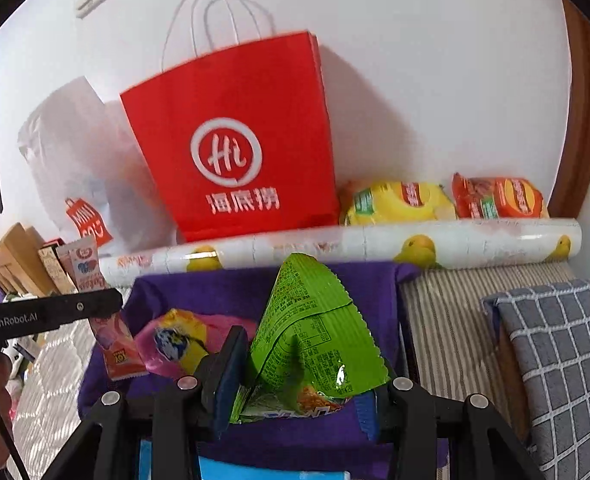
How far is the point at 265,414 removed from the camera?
3.68 inches

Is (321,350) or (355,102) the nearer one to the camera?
(321,350)

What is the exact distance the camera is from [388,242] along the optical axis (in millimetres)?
269

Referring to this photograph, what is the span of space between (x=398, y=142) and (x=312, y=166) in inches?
6.63

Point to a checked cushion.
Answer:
[570,360]

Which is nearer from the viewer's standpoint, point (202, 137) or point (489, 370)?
point (489, 370)

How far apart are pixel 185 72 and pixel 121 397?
0.281 meters

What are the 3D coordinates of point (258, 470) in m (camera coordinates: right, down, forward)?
(-0.023, 0.141, 0.116)

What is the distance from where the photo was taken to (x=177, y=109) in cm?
24.5

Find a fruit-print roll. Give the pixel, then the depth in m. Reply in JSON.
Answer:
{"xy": [333, 244], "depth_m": 0.279}

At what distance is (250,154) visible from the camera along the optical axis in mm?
275

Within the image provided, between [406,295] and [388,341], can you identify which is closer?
[388,341]

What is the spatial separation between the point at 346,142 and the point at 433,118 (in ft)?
0.457

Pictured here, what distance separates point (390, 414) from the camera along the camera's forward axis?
0.205ft

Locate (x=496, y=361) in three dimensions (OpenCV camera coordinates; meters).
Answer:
(0.202, 0.115, 0.185)

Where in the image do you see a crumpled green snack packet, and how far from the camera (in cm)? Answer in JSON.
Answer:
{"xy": [312, 330], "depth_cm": 8.0}

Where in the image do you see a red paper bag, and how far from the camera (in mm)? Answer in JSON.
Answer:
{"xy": [239, 145], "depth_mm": 269}

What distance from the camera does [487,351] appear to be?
0.650 feet

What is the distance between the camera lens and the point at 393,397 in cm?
6.7

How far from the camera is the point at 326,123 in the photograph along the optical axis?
0.253 metres

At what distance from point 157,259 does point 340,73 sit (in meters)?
0.348
